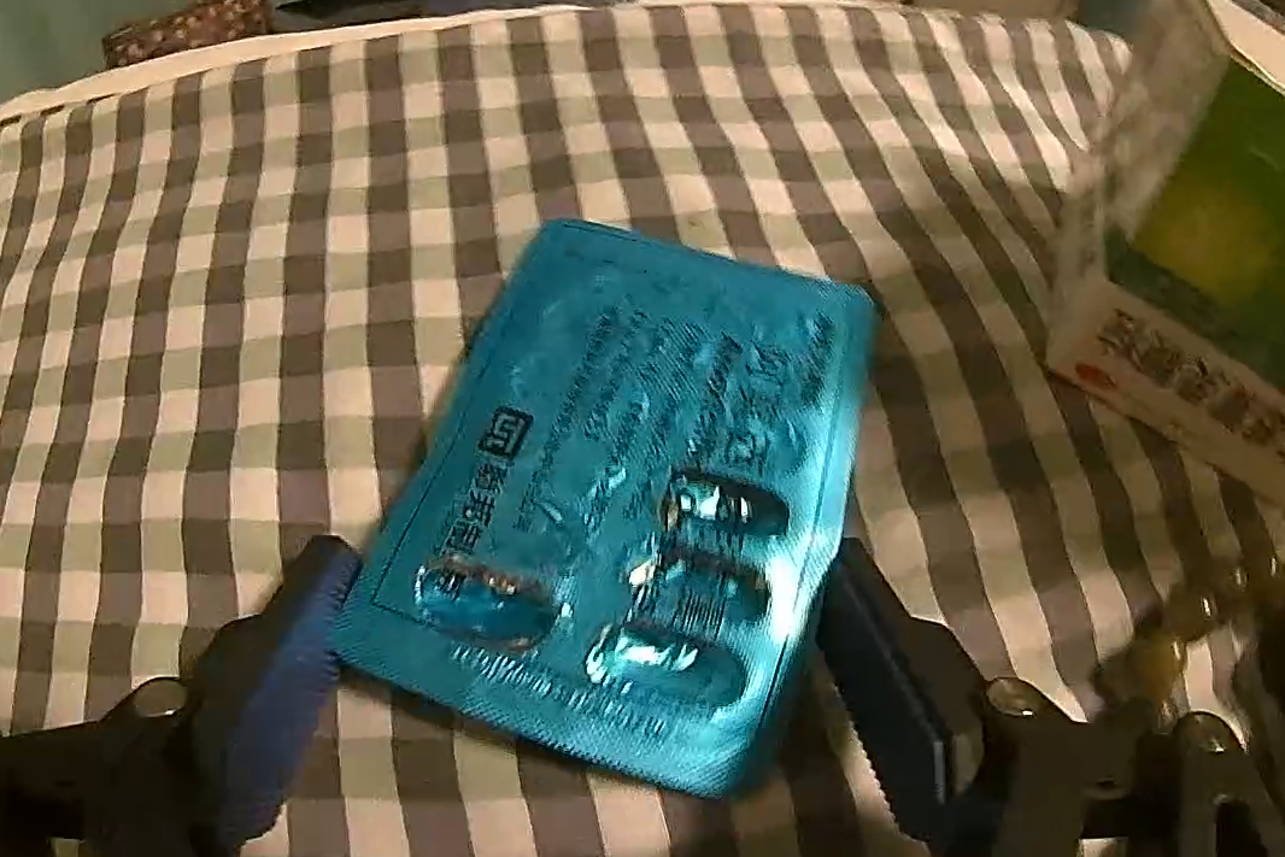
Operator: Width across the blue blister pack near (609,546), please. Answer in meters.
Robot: 0.06 m
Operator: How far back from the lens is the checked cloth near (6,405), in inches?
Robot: 5 in
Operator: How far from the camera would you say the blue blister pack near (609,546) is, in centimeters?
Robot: 11 cm
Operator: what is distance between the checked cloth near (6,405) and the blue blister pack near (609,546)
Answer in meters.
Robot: 0.13 m
